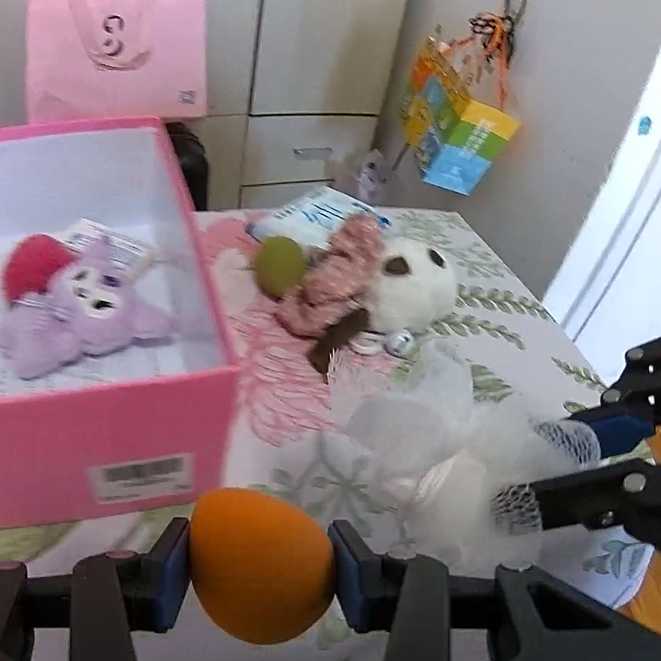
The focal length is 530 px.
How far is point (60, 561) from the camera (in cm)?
25.8
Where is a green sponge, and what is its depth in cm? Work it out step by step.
Pixel: (281, 270)
Edge pixels: (263, 293), (293, 239)
Size in the image = √((293 − 263)² + (293 − 239)²) = 62 px
Physical size ≈ 4.9 cm
Distance from the camera = focal length × physical size ÷ size in the image = 530 × 4.9 ÷ 62 = 41.9 cm
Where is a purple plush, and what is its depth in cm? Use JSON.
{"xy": [82, 320], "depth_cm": 32.3}
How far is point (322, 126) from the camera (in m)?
1.11
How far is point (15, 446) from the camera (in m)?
0.21
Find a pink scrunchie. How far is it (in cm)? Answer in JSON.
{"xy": [330, 278], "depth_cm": 35.2}
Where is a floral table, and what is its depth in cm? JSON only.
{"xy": [496, 327], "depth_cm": 42.9}
